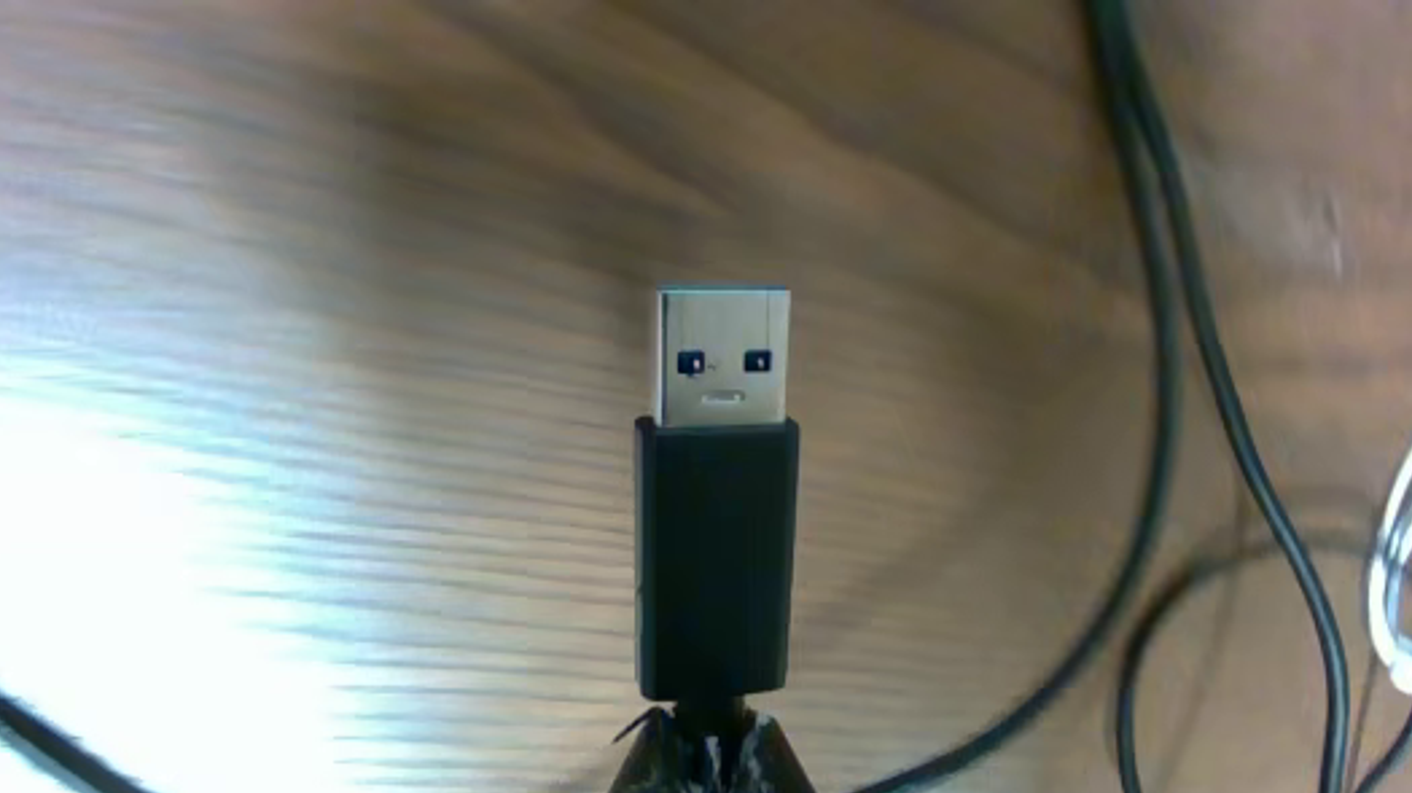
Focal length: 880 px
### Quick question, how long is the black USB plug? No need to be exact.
Roughly 4cm.

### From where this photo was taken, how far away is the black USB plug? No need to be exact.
Roughly 9cm.

